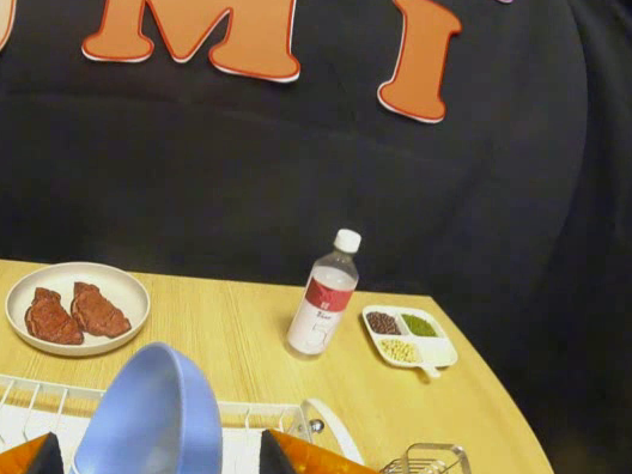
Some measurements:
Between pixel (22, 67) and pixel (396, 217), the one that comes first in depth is pixel (22, 67).
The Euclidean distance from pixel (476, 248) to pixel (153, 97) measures 74.3 cm.
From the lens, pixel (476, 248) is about 85.8 cm away.
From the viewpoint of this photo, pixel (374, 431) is 40.3 cm away.
